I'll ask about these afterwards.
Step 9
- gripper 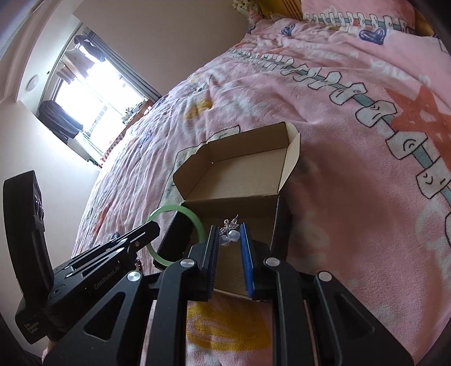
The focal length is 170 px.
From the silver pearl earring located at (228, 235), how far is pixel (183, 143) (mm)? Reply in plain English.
About 382 mm.
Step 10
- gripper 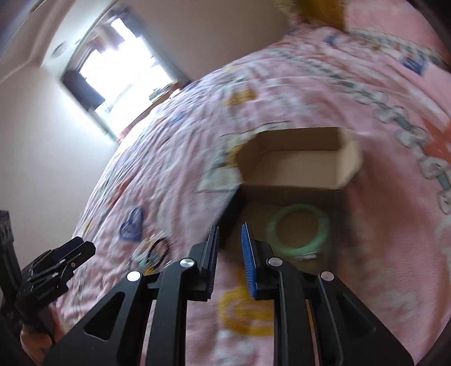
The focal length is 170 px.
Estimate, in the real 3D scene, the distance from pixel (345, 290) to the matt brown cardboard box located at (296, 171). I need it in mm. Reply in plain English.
It's about 198 mm.
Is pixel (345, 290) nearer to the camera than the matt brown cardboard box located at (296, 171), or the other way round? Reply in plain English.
Pretty sure it's pixel (345, 290).
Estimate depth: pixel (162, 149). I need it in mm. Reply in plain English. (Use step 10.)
Its depth is about 632 mm.
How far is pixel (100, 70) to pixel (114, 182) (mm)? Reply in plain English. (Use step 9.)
roughly 2458 mm
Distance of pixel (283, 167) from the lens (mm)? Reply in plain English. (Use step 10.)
Somewhere near 253 mm.
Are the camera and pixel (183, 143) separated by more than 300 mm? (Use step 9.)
yes
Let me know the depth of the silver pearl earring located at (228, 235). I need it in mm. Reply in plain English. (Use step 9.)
About 120 mm from the camera.
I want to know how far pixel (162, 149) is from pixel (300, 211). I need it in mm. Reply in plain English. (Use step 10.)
Looks like 574 mm.
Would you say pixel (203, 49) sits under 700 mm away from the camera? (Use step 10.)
no
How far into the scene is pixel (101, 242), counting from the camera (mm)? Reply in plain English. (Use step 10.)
Around 455 mm.
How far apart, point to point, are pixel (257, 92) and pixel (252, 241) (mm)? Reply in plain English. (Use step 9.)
My estimate is 370 mm.
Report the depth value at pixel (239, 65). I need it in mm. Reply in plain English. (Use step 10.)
Roughly 888 mm.
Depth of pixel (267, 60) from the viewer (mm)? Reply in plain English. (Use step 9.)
Its depth is about 451 mm.
